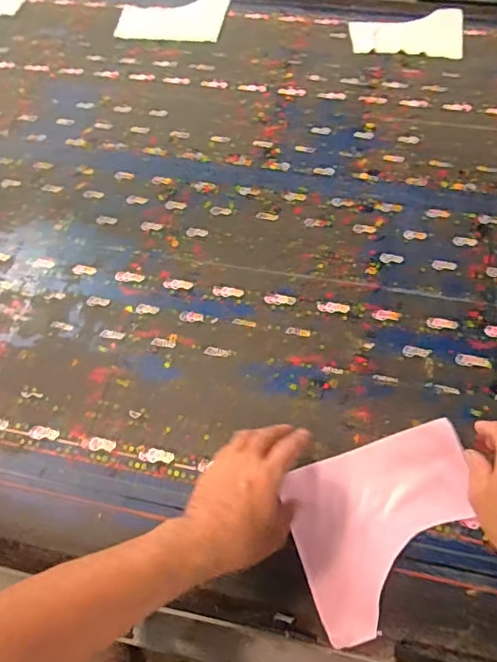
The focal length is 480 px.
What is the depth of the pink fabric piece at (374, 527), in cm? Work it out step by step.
Edge pixels: (293, 540), (468, 477)
Real size ≈ 21.0 cm
Apparent size = sqrt((468 - 293)^2 + (540 - 477)^2) = 186 px
Distance from the camera = focal length * real size / apparent size = 480 * 21.0 / 186 = 54.2 cm
